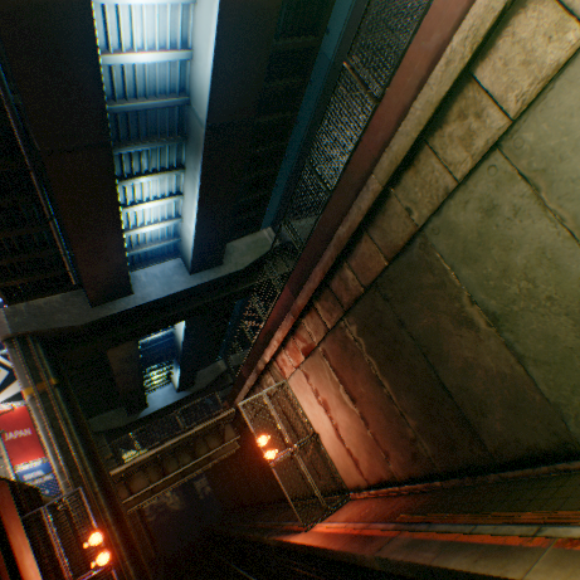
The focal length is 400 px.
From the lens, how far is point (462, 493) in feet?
26.7

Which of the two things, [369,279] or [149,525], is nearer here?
[369,279]

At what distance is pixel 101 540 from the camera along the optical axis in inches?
454

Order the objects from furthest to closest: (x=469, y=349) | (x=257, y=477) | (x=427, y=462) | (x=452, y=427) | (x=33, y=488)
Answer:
(x=257, y=477) > (x=33, y=488) > (x=427, y=462) > (x=452, y=427) > (x=469, y=349)

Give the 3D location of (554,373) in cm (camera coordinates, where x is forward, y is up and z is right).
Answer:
(620, -134, 424)

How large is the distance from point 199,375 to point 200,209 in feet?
105

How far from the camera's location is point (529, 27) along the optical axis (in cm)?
508

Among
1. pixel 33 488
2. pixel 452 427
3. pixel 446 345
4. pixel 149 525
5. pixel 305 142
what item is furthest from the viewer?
pixel 149 525

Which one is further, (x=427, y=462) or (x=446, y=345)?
(x=427, y=462)

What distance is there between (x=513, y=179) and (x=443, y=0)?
2.84 meters

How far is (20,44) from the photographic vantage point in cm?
1029

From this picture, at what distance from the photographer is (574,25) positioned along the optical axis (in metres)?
4.69

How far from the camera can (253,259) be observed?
1012 inches

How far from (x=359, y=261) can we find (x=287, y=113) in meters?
12.8

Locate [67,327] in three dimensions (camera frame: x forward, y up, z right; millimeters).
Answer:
(20765, -1961, -11188)

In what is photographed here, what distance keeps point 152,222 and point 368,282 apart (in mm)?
14633

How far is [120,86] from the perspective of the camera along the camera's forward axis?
14.2m

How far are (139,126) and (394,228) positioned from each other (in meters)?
11.9

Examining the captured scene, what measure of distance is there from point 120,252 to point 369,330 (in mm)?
13473

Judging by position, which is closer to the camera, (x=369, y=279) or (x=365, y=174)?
(x=365, y=174)

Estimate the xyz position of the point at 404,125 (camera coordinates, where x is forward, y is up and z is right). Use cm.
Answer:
(693, 278, 196)

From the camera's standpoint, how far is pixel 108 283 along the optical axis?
20.6 meters

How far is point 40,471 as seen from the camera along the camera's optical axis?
2873 cm
